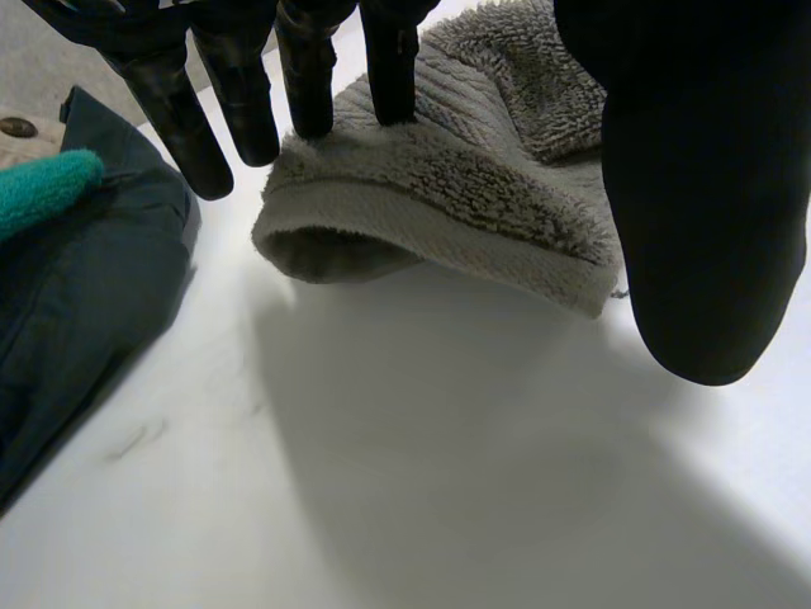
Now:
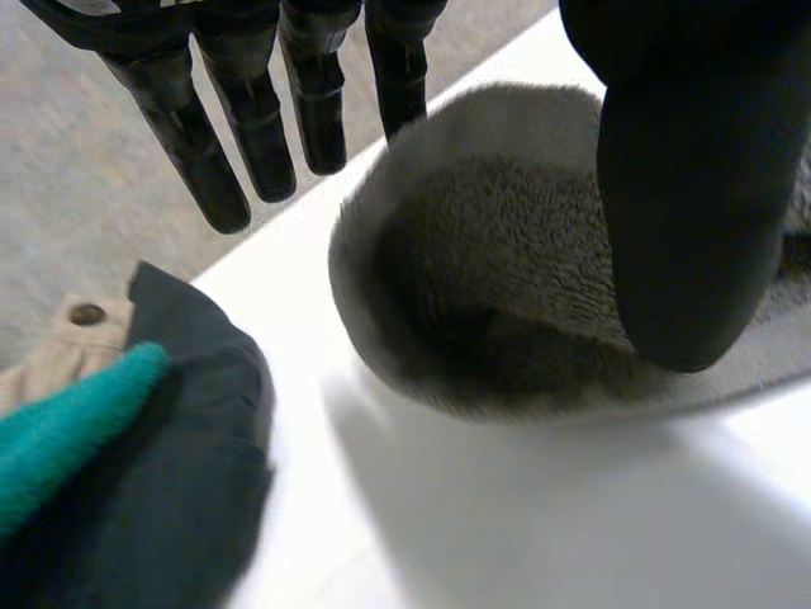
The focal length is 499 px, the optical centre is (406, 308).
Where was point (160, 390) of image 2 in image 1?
[96, 191]
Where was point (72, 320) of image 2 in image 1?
[3, 129]
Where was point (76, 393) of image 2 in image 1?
[20, 171]
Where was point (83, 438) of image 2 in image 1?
[27, 205]
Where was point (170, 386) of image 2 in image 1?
[105, 191]
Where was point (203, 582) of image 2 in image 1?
[131, 326]
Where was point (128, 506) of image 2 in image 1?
[68, 266]
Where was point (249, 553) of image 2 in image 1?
[170, 317]
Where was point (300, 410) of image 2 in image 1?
[224, 227]
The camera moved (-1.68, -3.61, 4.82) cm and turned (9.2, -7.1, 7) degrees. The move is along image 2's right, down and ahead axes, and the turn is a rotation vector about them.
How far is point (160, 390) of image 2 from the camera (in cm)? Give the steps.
Match in image 1: (96, 191)
Lens distortion: small
Corrected for the turn = (96, 191) rotated by (-9.2, 7.1, -7) degrees = (174, 309)
Shift in y = 309 − 390 = -81 px
Pixels from centre = 309 − 308 = 1 px
Depth = (focal length × move down − pixels from centre × move ahead) / shift = (499 × (-3.61) − 1 × 4.82) / (-81) = (-1801.39 − 4.82) / (-81) = -1806.21 / (-81) = 22.3 cm
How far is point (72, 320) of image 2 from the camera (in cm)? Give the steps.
Match in image 1: (3, 129)
Lens distortion: small
Corrected for the turn = (3, 129) rotated by (-9.2, 7.1, -7) degrees = (96, 266)
Shift in y = 266 − 320 = -54 px
Pixels from centre = 266 − 308 = -42 px
Depth = (focal length × move down − pixels from centre × move ahead) / shift = (499 × (-3.61) − (-42) × 4.82) / (-54) = (-1801.39 − (-202.44)) / (-54) = -1598.95 / (-54) = 29.6 cm
